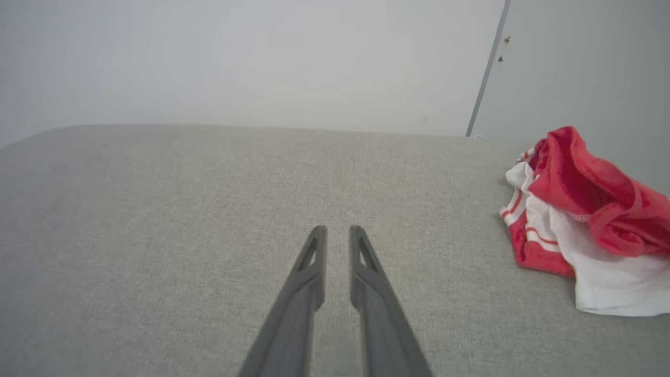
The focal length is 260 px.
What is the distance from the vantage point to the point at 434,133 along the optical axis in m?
0.632

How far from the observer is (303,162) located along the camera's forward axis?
1.083 feet

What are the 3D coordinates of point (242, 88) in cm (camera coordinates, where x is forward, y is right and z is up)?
(62.9, -22.6, 24.0)

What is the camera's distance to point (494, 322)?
17.2 centimetres

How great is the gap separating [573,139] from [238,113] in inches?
25.85

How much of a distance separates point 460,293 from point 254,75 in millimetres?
608

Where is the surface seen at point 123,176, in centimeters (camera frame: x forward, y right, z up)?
(31.3, -26.2, 1.3)

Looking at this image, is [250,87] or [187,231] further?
[250,87]

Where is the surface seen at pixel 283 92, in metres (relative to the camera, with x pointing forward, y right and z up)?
(0.622, -0.123, 0.226)

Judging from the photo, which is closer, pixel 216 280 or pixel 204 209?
pixel 216 280

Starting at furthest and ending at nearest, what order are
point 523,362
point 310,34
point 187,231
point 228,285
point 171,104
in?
point 171,104 → point 310,34 → point 187,231 → point 228,285 → point 523,362

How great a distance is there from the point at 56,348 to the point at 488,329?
0.965 feet

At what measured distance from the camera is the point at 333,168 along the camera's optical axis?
0.317m

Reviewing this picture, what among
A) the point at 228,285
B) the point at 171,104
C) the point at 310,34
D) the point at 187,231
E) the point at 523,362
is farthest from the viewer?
the point at 171,104

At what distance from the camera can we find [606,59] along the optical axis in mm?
548

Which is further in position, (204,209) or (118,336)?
(204,209)

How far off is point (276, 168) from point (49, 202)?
25.8 cm

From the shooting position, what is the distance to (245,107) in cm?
65.7

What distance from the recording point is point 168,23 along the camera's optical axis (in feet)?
1.844

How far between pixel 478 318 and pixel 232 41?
65.9cm

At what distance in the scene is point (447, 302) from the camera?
183mm

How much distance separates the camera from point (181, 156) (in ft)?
1.146

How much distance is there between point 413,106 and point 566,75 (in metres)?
0.360
